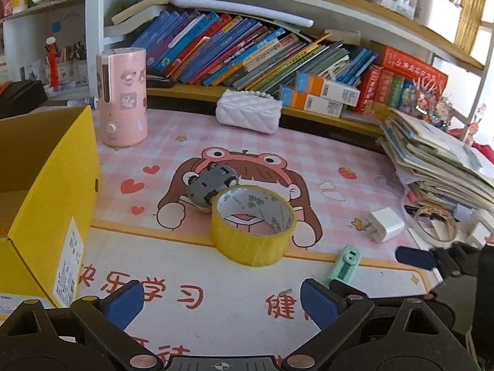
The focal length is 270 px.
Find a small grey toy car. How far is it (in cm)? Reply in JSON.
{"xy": [210, 183], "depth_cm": 31.0}
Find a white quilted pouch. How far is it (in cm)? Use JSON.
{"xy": [248, 111], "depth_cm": 49.0}
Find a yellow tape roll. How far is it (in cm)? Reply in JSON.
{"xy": [253, 223], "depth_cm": 33.3}
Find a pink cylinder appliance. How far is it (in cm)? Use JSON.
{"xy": [122, 97], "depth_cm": 37.7}
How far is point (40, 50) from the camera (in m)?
0.675
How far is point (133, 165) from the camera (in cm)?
40.0
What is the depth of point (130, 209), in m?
0.327
